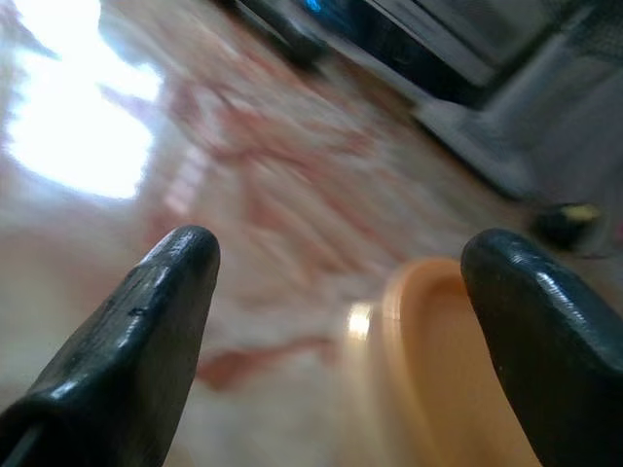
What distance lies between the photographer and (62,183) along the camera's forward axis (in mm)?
155

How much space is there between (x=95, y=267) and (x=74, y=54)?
6.33 inches

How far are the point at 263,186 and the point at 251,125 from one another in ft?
0.252

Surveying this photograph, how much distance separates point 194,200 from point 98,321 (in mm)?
138

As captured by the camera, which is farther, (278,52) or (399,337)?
(278,52)

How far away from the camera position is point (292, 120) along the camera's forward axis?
0.352 m

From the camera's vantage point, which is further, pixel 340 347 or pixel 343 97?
pixel 343 97

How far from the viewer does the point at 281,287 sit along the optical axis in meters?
0.187

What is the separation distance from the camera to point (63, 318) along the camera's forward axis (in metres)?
0.119

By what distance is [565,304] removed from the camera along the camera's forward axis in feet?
0.218

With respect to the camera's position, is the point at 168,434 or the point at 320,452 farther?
the point at 320,452

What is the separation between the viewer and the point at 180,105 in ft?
0.838

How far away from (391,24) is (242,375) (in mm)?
900

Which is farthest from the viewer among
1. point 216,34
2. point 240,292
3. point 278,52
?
point 278,52

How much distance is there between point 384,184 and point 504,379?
0.297m

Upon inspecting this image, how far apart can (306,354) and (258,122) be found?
0.202m

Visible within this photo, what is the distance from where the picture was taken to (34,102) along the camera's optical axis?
17.9 centimetres

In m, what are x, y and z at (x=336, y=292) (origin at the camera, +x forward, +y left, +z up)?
(0.209, -0.011, -0.031)

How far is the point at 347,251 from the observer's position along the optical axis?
245 millimetres

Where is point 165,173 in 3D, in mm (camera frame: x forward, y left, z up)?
(197, 75, 30)

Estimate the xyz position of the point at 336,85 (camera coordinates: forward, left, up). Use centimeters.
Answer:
(54.1, -2.9, 20.6)

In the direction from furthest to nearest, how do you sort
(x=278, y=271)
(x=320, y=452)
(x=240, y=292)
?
(x=278, y=271)
(x=240, y=292)
(x=320, y=452)

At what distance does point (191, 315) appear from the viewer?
0.079m
